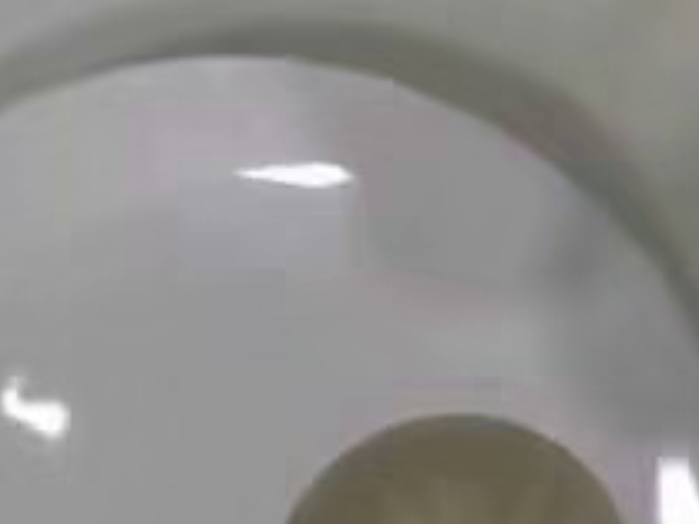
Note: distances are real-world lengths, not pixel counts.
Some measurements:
### What's the straight distance from point 109,156 over to point 458,314?
11.7 centimeters

### does point 458,314 exceed 10 centimeters in distance from the camera
yes

### Distance of point 287,434 from the lens?
35.3 centimeters

### Camera distance of point 109,156?
33.5 centimeters

### From the camera, how far is point 320,411?
35.3 centimeters

### What's the camera depth reading for point 179,256?
34.7 centimeters

### What's the depth of point 199,438 in this frame?
35.2 centimeters

